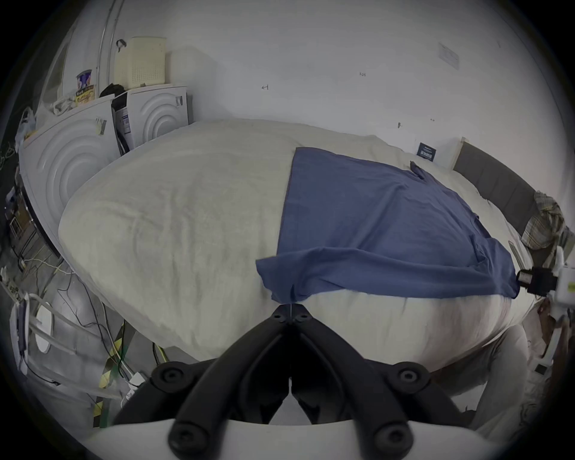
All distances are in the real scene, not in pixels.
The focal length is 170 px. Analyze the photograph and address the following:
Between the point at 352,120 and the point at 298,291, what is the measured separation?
123.7 centimetres

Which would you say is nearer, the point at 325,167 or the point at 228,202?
the point at 228,202

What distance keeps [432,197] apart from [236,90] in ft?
4.425

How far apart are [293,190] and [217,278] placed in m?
0.204

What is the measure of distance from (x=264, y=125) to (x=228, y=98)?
1.918ft

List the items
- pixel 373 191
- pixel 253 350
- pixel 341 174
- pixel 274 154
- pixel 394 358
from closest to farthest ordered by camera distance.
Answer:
1. pixel 253 350
2. pixel 394 358
3. pixel 373 191
4. pixel 341 174
5. pixel 274 154

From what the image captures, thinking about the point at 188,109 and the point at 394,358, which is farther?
the point at 188,109

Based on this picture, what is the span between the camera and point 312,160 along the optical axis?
1.363 ft

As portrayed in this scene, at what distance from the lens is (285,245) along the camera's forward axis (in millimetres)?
215

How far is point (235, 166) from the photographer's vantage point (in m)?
0.365

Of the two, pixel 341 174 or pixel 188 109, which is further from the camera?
pixel 188 109

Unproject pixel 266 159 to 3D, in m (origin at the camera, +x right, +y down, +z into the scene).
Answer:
(-0.054, -0.178, 0.403)

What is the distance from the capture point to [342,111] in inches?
37.37

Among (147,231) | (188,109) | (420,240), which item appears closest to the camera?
(147,231)

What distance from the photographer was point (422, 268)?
0.189 metres

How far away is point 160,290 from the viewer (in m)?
0.152

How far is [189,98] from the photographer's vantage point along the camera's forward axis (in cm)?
97.9

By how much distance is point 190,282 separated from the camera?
165 mm

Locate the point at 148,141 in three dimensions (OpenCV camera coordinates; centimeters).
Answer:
(-69.7, -44.5, 59.0)

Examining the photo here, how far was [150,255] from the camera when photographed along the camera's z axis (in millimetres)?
179

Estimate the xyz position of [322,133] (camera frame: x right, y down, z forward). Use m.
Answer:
(0.176, -0.494, 0.770)

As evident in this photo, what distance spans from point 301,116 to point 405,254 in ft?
3.820

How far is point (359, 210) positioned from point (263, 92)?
1.184m
